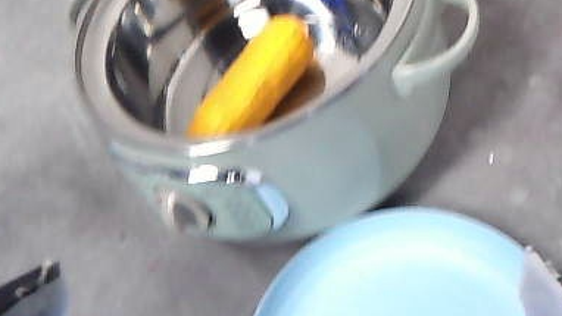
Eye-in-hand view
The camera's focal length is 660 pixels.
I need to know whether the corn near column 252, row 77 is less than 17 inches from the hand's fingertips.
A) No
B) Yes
B
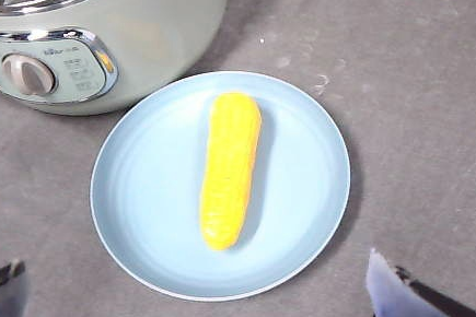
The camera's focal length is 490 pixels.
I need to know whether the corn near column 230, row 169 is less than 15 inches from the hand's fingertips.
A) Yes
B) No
A
